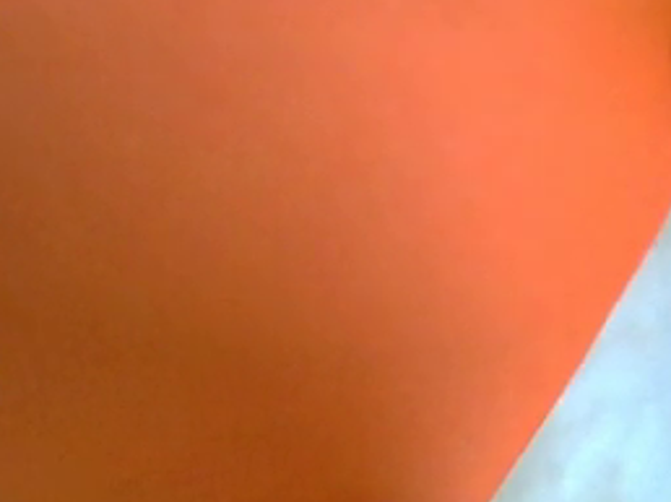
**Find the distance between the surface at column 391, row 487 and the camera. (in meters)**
0.085

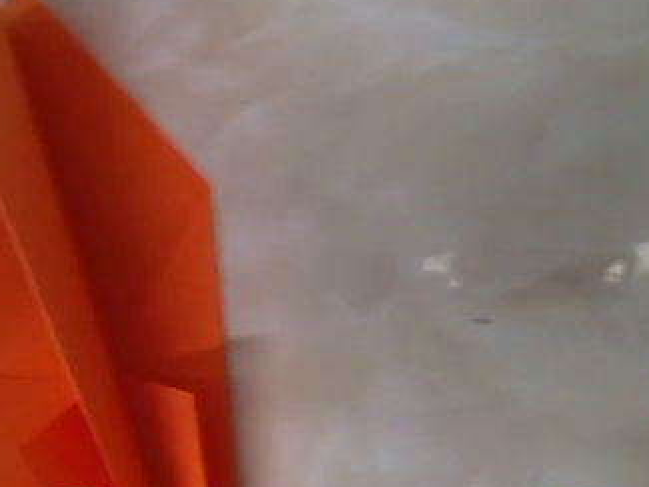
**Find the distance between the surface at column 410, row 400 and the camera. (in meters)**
0.136

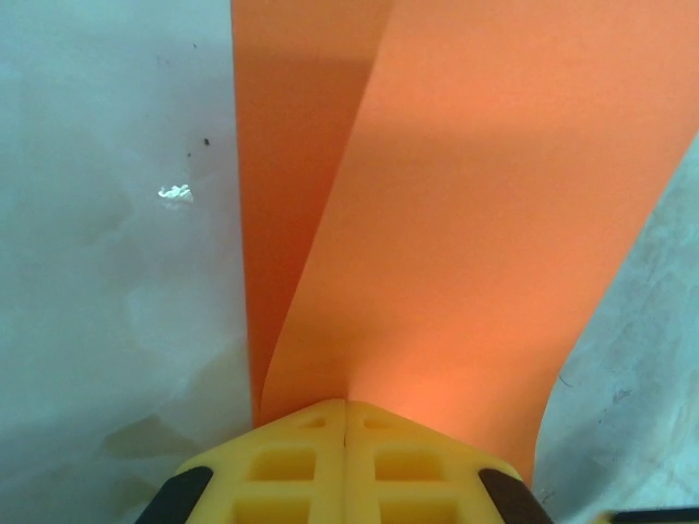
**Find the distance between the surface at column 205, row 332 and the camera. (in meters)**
0.075

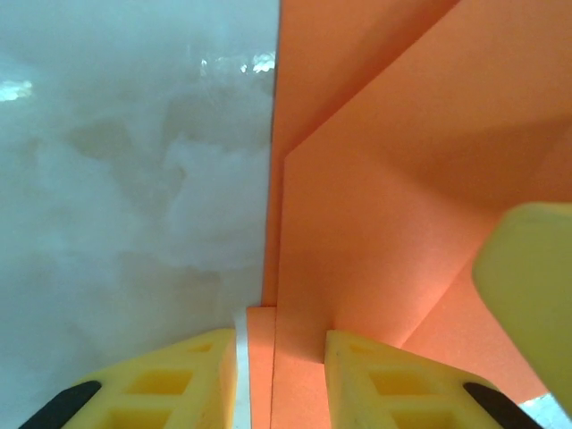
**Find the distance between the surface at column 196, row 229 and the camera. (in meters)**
0.076

